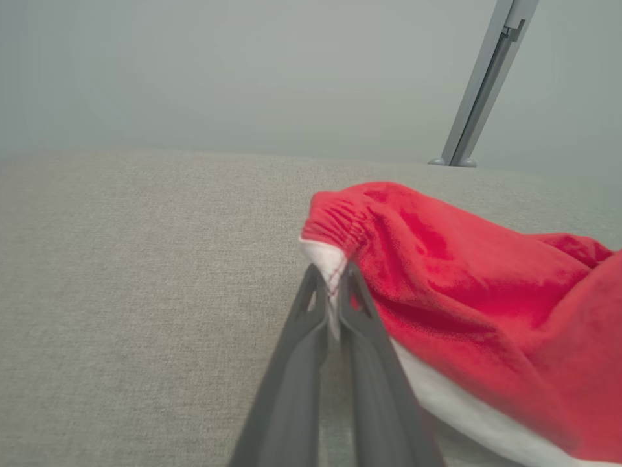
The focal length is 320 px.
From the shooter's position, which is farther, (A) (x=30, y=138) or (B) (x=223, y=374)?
(A) (x=30, y=138)

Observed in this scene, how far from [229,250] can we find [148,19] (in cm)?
45.4

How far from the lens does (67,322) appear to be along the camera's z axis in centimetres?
17.9

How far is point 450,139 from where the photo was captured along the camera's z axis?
0.64 metres

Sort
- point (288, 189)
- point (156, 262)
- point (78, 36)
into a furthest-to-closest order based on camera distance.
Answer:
point (78, 36) > point (288, 189) > point (156, 262)

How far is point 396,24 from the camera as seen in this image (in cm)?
50.3

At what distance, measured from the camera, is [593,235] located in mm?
263

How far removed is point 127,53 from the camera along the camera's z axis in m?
0.51

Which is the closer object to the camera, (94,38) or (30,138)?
(94,38)

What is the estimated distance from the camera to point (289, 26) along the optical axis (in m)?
0.50

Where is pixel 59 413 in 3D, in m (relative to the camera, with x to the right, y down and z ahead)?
(-0.113, 0.081, 0.144)

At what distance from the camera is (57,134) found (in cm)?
58.8

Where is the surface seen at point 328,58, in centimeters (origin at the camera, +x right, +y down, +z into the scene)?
(2.9, -28.7, 53.1)

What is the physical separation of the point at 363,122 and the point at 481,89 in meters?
0.23

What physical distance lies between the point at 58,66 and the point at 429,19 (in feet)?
1.92

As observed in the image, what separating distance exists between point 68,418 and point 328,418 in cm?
11.7

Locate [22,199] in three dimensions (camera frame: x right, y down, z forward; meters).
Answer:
(-0.234, -0.028, 0.271)

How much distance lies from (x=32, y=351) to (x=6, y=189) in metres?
0.20

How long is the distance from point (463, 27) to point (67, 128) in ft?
2.27

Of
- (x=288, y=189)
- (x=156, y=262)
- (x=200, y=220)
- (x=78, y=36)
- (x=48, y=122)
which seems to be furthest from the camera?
(x=48, y=122)

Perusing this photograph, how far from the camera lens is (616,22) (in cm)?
49.4

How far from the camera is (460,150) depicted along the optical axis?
66.2cm

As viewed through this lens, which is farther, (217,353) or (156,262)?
(156,262)
